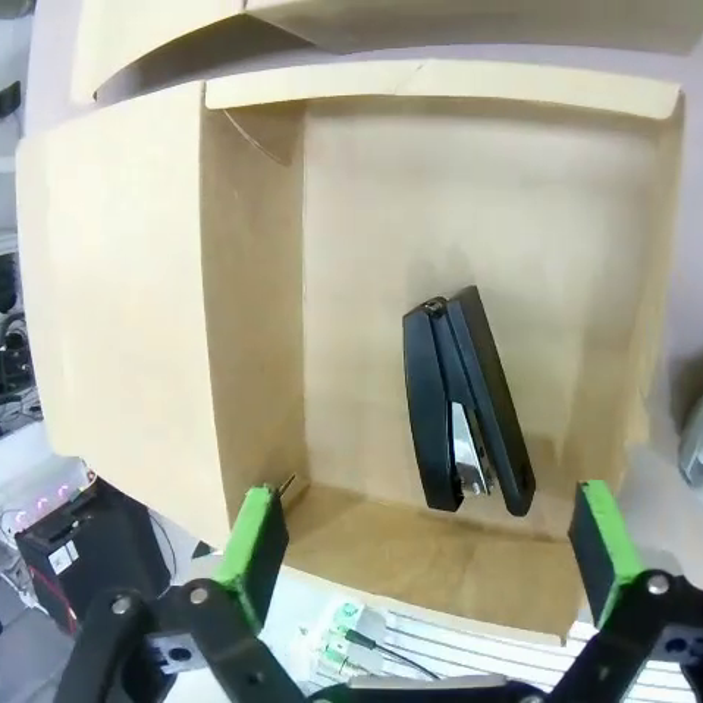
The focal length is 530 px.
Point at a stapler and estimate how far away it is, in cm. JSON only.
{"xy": [464, 402], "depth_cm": 25.5}
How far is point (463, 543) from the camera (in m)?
0.289
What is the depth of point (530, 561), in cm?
27.1
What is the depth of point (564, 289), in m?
0.249
